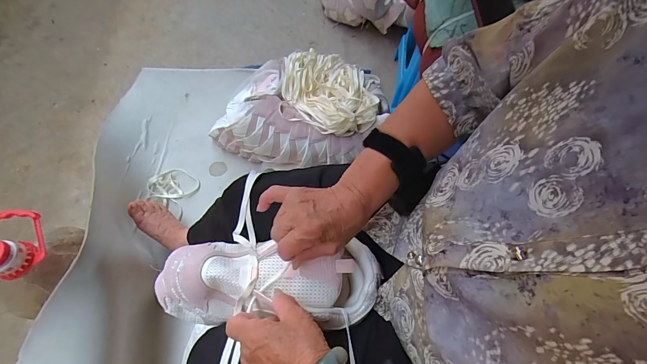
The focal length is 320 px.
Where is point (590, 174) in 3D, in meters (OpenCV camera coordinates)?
(0.160, -0.004, 0.193)

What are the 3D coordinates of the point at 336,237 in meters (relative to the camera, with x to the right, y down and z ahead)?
(0.013, 0.057, 0.333)

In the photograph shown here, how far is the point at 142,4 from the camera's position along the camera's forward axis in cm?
124.9

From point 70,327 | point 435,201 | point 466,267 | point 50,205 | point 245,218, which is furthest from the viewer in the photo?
point 50,205

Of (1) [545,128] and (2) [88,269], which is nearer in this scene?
(1) [545,128]

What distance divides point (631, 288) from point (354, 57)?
1.056m

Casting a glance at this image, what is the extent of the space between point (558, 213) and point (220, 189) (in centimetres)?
80.8

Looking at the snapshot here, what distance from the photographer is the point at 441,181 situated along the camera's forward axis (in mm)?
307

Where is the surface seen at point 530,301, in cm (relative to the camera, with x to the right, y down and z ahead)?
(12.1, 7.0, 18.8)

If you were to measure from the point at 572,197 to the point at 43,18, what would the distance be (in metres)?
1.757

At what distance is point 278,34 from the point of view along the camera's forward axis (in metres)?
1.185

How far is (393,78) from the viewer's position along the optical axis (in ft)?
3.564

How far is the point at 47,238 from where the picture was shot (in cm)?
54.4

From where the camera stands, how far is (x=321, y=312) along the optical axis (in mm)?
346

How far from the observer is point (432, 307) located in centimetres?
25.5

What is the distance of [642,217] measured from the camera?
0.168 metres

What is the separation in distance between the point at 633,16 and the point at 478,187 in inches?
5.32

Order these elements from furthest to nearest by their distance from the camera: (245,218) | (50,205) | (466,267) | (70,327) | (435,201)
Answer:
(50,205) → (70,327) → (245,218) → (435,201) → (466,267)

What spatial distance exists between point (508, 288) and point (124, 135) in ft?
3.298

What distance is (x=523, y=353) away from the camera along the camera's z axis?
7.68 inches

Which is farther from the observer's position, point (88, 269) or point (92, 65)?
point (92, 65)

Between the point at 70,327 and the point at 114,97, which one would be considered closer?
the point at 70,327

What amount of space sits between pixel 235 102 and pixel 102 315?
2.133 ft
